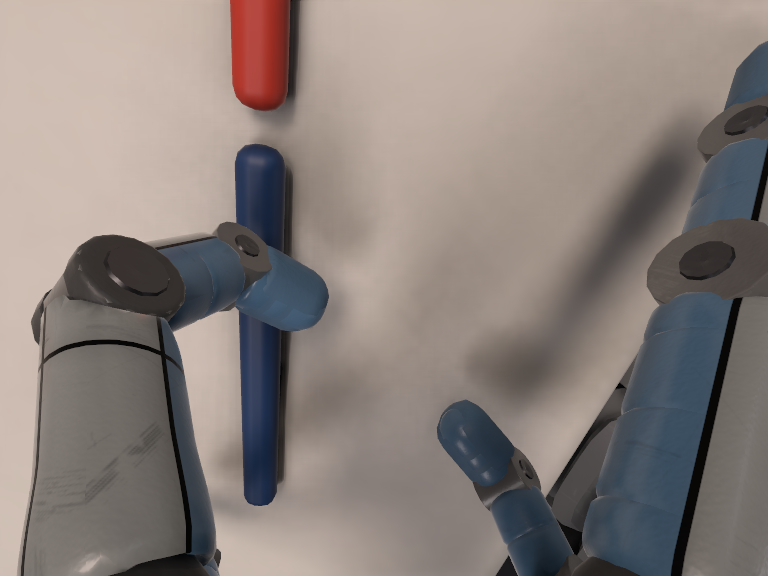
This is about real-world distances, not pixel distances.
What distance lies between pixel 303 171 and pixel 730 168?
0.09 meters

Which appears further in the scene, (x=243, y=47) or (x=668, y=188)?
(x=668, y=188)

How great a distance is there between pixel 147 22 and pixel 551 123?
0.310 feet

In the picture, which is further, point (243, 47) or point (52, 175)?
point (52, 175)

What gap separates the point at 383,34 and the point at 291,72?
2.2cm

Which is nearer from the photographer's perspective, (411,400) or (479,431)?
(479,431)

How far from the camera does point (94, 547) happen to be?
0.04 m

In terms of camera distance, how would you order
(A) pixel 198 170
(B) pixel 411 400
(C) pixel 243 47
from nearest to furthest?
(C) pixel 243 47
(A) pixel 198 170
(B) pixel 411 400

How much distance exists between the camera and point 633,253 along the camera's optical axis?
122mm

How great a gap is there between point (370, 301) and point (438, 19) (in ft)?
0.24

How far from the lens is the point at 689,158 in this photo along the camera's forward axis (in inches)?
4.33

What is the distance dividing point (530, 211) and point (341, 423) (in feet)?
0.31

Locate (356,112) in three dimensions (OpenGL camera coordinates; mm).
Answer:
(-7, 42, -104)

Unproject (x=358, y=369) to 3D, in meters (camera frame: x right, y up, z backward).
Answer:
(-0.008, -0.026, -0.141)

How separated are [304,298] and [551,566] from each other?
8.5 centimetres

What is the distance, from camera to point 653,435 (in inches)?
1.80

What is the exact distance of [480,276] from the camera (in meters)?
0.12

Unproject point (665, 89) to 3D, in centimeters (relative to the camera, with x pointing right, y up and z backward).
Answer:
(6.6, 4.6, -10.2)

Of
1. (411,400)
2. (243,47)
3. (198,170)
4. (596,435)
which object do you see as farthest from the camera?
(596,435)

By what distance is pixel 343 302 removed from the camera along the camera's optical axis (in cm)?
12.9

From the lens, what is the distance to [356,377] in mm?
143

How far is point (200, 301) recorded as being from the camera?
0.07 meters

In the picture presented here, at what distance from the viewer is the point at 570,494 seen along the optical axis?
36.9 cm
